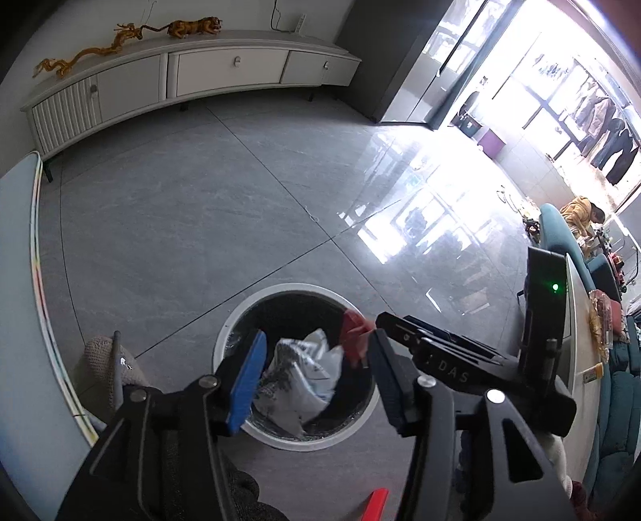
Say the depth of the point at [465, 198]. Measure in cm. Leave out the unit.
139.6

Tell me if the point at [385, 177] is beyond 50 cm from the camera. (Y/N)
Y

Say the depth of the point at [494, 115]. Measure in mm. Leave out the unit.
2188

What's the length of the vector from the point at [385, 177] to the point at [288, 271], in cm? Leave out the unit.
75.3

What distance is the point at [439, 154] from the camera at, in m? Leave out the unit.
1.620

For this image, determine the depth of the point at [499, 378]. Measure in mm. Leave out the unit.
102

